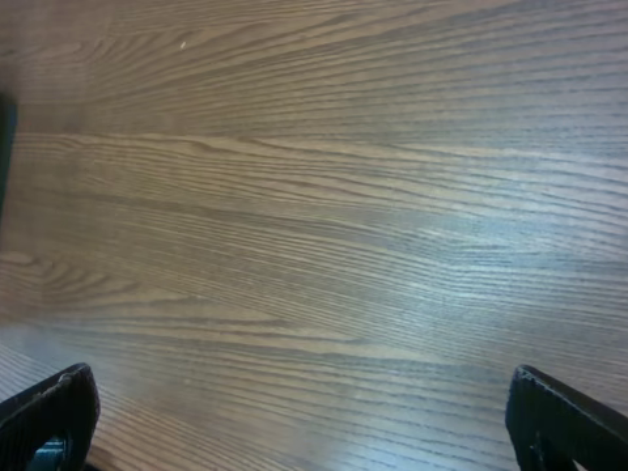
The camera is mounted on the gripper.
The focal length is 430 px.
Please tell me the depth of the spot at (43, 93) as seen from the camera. 55.6 cm
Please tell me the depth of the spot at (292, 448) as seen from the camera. 36.3 cm
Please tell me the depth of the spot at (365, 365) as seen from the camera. 34.6 cm
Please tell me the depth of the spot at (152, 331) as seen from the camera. 43.8 cm
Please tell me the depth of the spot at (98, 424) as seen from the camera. 45.5 cm
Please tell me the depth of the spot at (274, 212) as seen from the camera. 39.5 cm
